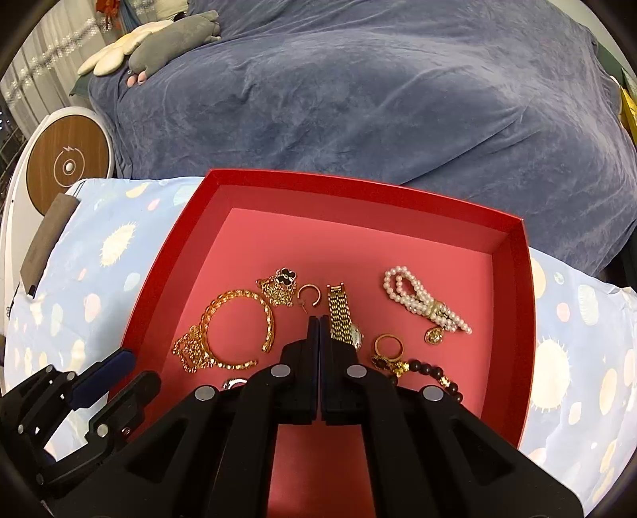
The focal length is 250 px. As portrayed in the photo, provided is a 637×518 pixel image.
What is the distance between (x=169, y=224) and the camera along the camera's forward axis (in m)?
0.214

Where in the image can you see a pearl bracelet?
(422, 305)

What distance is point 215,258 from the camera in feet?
0.622

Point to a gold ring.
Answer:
(388, 346)

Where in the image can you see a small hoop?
(308, 297)

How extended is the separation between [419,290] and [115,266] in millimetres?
290

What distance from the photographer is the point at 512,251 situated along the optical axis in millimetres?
137

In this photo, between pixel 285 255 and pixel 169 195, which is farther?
pixel 169 195

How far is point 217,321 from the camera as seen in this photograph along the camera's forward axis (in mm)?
166

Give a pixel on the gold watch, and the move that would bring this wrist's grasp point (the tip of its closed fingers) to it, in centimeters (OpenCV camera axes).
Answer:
(342, 314), offset (1.4, -0.1, 2.4)

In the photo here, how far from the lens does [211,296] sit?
175mm

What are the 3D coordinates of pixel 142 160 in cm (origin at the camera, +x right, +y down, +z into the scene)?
(-75.5, -41.9, 78.8)

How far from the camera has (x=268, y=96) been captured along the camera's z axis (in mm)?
513

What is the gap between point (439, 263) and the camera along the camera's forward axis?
0.167 metres

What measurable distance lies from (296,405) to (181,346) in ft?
0.442

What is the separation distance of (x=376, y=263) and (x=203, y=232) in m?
0.136

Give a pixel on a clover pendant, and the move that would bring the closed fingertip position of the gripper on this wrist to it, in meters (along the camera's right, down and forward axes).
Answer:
(286, 275), offset (-0.024, -0.024, 0.046)

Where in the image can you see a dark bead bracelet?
(434, 374)

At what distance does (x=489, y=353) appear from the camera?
0.432 feet

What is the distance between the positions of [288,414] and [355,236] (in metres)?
0.142

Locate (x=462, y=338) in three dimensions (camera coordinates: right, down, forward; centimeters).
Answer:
(9.8, 5.4, 14.0)

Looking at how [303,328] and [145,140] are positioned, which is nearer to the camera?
[303,328]

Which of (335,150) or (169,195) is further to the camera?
(335,150)
